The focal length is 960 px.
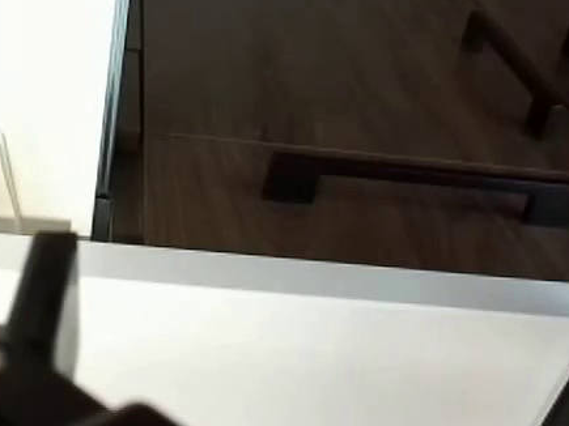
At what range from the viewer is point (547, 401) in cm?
64.3

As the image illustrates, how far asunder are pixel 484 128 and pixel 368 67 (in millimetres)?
153

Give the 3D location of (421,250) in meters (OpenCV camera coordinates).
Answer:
(0.108, 0.029, 0.797)

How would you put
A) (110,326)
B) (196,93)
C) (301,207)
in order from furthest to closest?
(196,93) > (301,207) > (110,326)

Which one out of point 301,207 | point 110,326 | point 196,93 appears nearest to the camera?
point 110,326

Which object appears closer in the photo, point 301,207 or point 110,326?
point 110,326

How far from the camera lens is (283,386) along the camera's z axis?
0.60 m

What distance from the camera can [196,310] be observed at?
0.57m

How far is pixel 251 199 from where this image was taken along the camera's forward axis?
79.6cm

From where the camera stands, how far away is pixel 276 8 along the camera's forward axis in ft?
4.03

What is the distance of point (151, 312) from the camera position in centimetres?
56.2

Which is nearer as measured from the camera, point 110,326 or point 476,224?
point 110,326

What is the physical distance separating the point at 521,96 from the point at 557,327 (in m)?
0.61

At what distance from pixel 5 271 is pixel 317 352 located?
0.638 ft

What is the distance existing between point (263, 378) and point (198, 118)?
15.59 inches

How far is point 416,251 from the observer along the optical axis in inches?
31.32

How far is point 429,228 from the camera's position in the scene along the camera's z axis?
83.4cm

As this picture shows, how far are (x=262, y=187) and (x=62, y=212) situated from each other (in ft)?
0.68

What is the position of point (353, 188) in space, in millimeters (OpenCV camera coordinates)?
(59, -22, 858)

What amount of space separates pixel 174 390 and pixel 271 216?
0.22 metres

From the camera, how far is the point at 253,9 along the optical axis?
120.4 cm

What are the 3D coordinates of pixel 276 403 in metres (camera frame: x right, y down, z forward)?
(-0.006, 0.119, 0.612)
